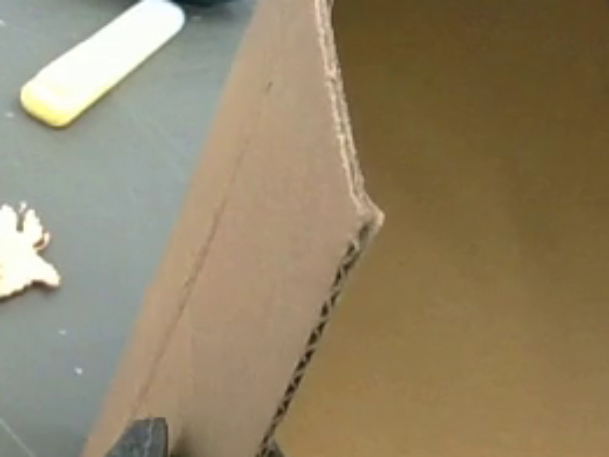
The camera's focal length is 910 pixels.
**Question:** which one is more distant the point at <374, 385> or the point at <484, 169>
**Answer:** point at <374, 385>

**Question:** which one is more distant the point at <362, 336> or the point at <271, 257>
**Answer:** point at <362, 336>

**Question:** which one is more distant the point at <159, 122> or the point at <344, 355>
**Answer:** point at <159, 122>

**Question:** what depth is the point at <537, 176> at
Measure in millimetres. Number only.
**Answer:** 204

